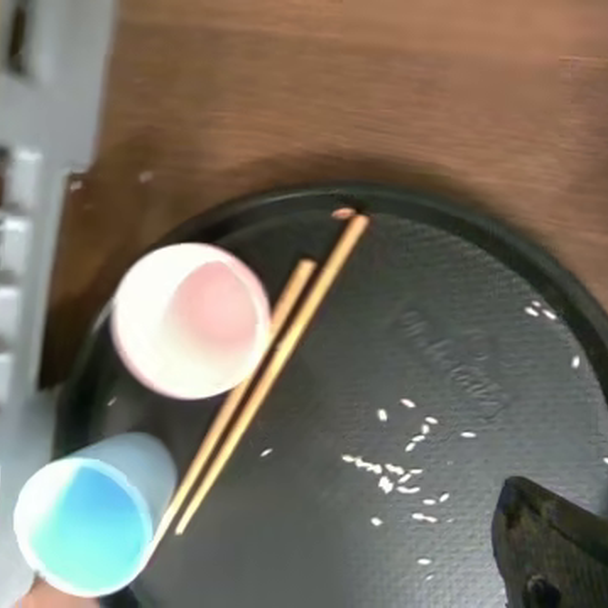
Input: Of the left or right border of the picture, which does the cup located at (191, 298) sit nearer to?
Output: Left.
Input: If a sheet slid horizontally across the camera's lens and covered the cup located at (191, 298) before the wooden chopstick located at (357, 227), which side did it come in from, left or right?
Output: Left.
